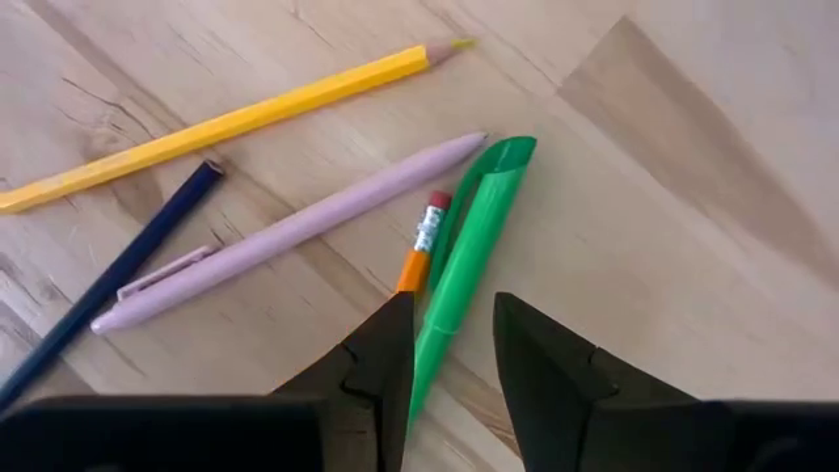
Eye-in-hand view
Q1. Trimming a strip off just one side edge, which side, right or left, would you crop to cut out the dark pencil at 197,188 but keep the yellow pencil at 417,58?
A1. left

Q2. If this photo were rotated 180 degrees, which side of the orange pencil at 417,261 would the pink pen at 207,266 be on: left or right?
A2. right

Q3. Gust hitting the pink pen at 207,266 on its centre-facing side: would it move right or left in the photo?
A3. left

Q4. Which direction, left or right in the image, do you nudge the dark pencil at 197,188 to move it farther from the green pen at 496,172?
A4. left

